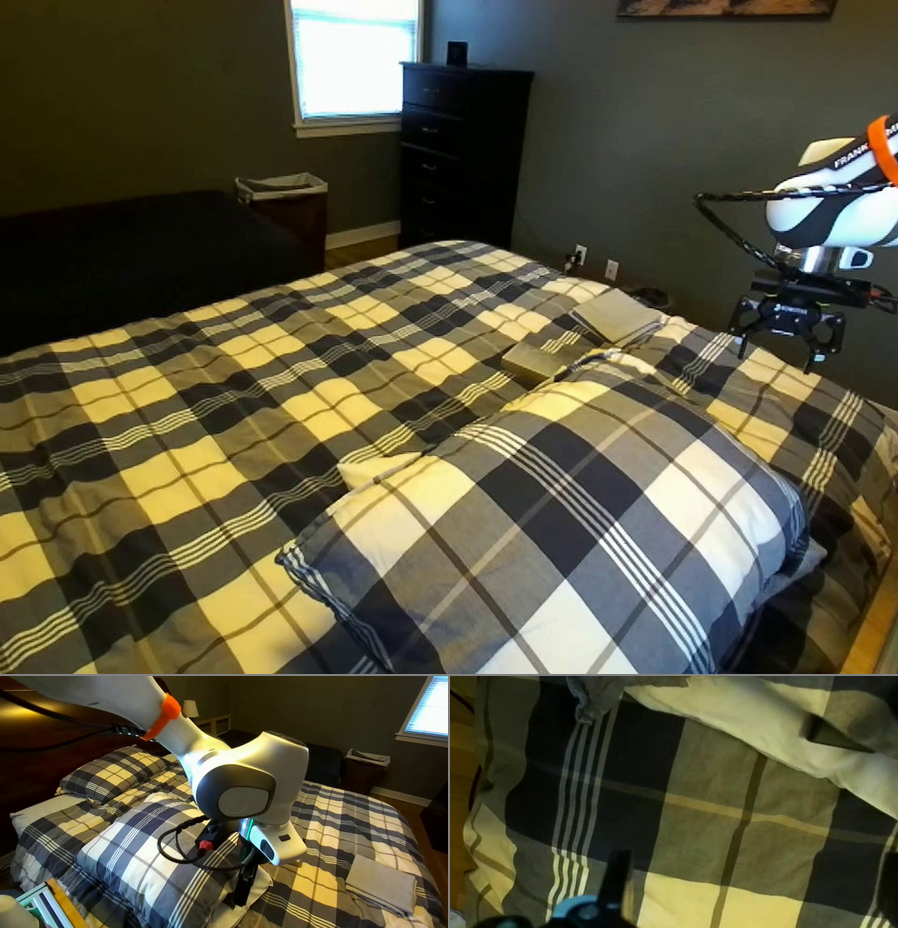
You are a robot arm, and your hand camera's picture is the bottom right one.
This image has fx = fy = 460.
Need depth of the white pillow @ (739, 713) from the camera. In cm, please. 37.2
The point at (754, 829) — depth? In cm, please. 43.5
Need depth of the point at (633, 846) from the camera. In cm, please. 44.2
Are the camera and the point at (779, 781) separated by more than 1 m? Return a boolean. false
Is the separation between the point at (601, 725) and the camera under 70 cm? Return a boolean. true
